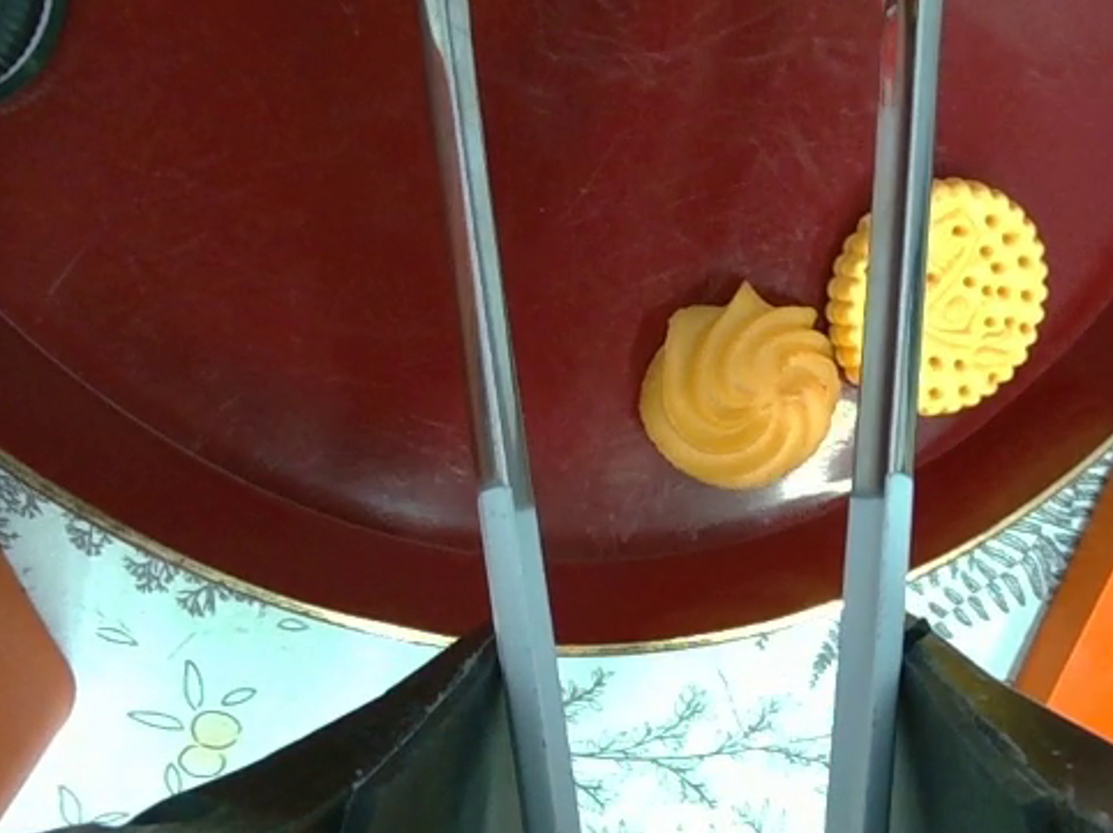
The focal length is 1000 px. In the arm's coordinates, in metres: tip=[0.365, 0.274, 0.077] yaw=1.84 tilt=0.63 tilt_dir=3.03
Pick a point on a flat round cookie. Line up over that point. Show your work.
Flat round cookie: at (977, 284)
Going straight down, the gripper lands at: (622, 500)
Error right in the image ≈ 0.073 m
Error up in the image ≈ 0.044 m
Image right, in the arm's axes = (cos(yaw), sin(yaw)) = (cos(1.84), sin(1.84)) = (-0.266, 0.964)
Image up, in the arm's axes = (-sin(yaw), cos(yaw)) = (-0.964, -0.266)
Move = error right × image right + error up × image up = 0.073 × (-0.266, 0.964) + 0.044 × (-0.964, -0.266) = (-0.062, 0.059) m
Goal = tip + move = (0.365, 0.274) + (-0.062, 0.059) = (0.303, 0.333) m
Length of the move = √((-0.062)² + 0.059²) = 0.086 m
Lined up to begin with (within 0.02 m)? 0.086 ≥ 0.02, so no
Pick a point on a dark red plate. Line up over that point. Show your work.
Dark red plate: at (181, 354)
Going straight down, the gripper lands at: (622, 500)
Error right in the image ≈ -0.079 m
Error up in the image ≈ 0.035 m
Image right, in the arm's axes = (cos(yaw), sin(yaw)) = (cos(1.84), sin(1.84)) = (-0.266, 0.964)
Image up, in the arm's axes = (-sin(yaw), cos(yaw)) = (-0.964, -0.266)
Move = error right × image right + error up × image up = -0.079 × (-0.266, 0.964) + 0.035 × (-0.964, -0.266) = (-0.013, -0.085) m
Goal = tip + move = (0.365, 0.274) + (-0.013, -0.085) = (0.352, 0.189) m
Length of the move = √((-0.013)² + (-0.085)²) = 0.086 m
Lined up to begin with (within 0.02 m)? 0.086 ≥ 0.02, so no
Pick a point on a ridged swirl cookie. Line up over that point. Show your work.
Ridged swirl cookie: at (737, 384)
Going straight down, the gripper lands at: (622, 500)
Error right in the image ≈ 0.022 m
Error up in the image ≈ 0.026 m
Image right, in the arm's axes = (cos(yaw), sin(yaw)) = (cos(1.84), sin(1.84)) = (-0.266, 0.964)
Image up, in the arm's axes = (-sin(yaw), cos(yaw)) = (-0.964, -0.266)
Move = error right × image right + error up × image up = 0.022 × (-0.266, 0.964) + 0.026 × (-0.964, -0.266) = (-0.031, 0.014) m
Goal = tip + move = (0.365, 0.274) + (-0.031, 0.014) = (0.334, 0.288) m
Length of the move = √((-0.031)² + 0.014²) = 0.034 m
Lined up to begin with (within 0.02 m)? 0.034 ≥ 0.02, so no
